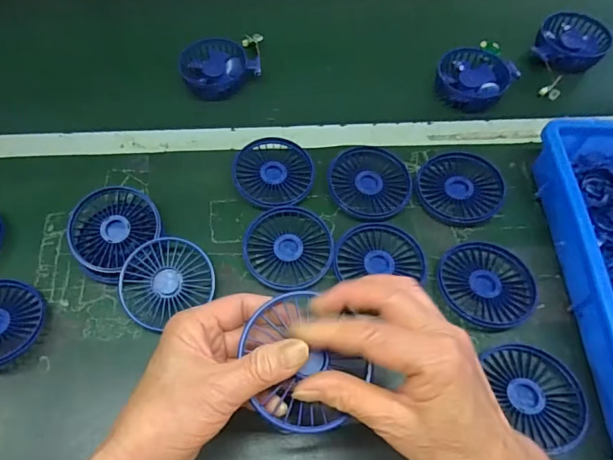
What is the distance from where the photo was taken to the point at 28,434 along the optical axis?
35.3 centimetres

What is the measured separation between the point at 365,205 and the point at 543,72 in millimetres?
348

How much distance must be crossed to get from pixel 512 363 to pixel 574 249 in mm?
116

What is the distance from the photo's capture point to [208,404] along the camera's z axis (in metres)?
0.25

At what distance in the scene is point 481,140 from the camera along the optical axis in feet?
1.74

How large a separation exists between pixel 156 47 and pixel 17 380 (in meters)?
0.68

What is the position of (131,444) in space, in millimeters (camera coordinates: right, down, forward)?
(-98, 120, 239)

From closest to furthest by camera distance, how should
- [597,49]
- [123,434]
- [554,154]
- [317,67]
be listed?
[123,434], [554,154], [597,49], [317,67]

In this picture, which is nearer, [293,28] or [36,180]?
[36,180]

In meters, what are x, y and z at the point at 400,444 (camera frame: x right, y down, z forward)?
(0.053, 0.123, 0.257)

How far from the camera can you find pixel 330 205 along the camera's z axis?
0.48 metres

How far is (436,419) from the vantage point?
24.6cm

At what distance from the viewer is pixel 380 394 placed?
26.1 centimetres

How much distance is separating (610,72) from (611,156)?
0.88 meters

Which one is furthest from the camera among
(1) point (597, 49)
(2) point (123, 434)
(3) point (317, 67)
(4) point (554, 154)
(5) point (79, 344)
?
(3) point (317, 67)

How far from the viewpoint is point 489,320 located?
16.36 inches

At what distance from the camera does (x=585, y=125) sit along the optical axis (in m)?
0.47

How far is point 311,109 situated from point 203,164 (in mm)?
557

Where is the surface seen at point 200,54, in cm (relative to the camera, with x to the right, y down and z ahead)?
(-14.1, -23.3, 57.6)

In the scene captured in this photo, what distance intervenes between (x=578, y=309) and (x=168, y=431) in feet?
1.20

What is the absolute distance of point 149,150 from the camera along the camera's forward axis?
19.86 inches

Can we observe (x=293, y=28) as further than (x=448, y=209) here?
Yes

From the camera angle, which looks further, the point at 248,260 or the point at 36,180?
the point at 36,180
